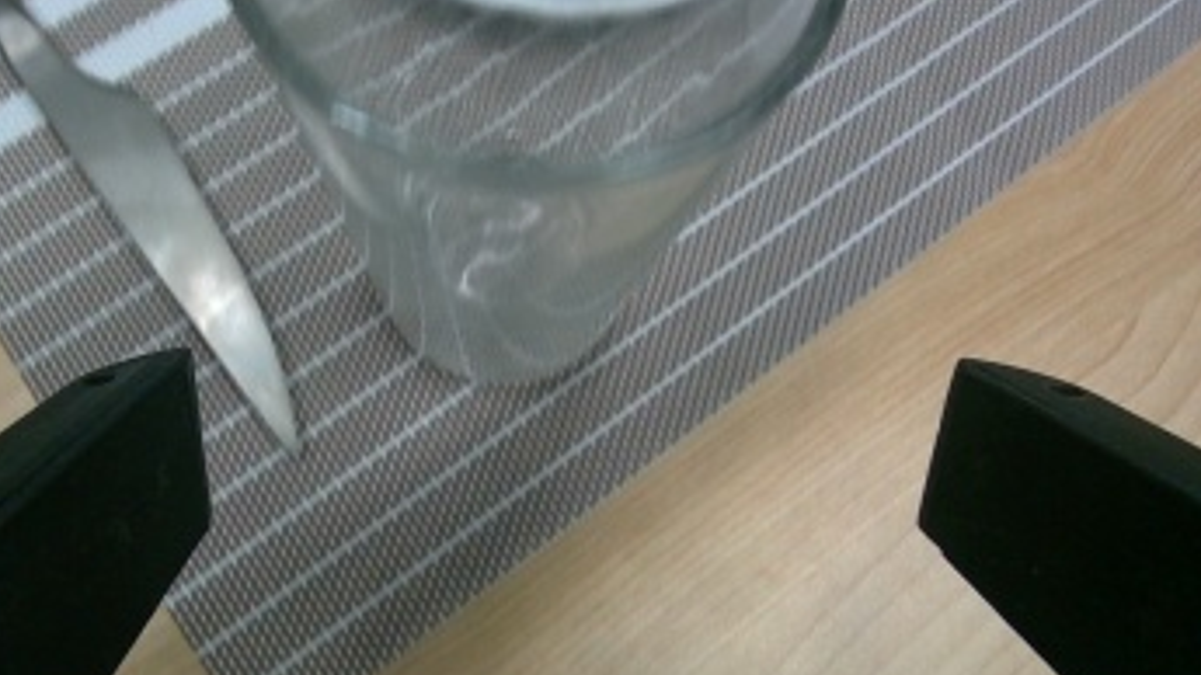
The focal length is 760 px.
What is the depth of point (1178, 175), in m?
0.189
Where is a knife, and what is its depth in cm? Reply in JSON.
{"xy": [102, 120], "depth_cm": 18.3}
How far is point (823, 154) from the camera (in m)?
0.187
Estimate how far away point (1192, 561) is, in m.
0.062
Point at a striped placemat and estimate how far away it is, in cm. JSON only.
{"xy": [1004, 36], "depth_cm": 19.5}
